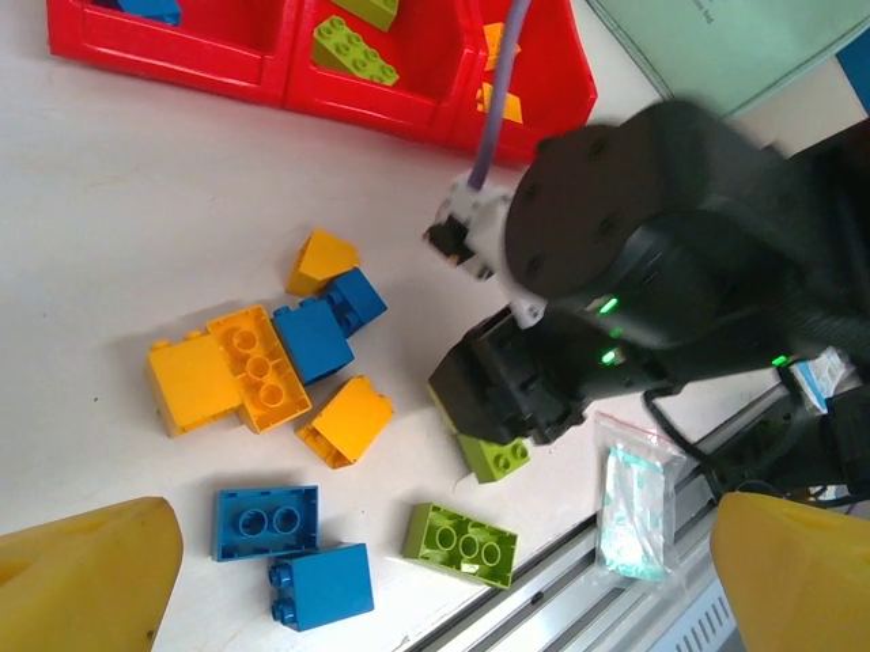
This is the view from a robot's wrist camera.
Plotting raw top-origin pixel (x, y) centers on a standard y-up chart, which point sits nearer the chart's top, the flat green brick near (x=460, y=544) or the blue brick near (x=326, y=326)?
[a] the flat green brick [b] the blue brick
a
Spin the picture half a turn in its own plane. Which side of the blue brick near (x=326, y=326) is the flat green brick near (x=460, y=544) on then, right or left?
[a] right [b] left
b
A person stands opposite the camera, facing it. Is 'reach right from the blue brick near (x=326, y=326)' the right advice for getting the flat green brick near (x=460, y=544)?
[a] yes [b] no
b
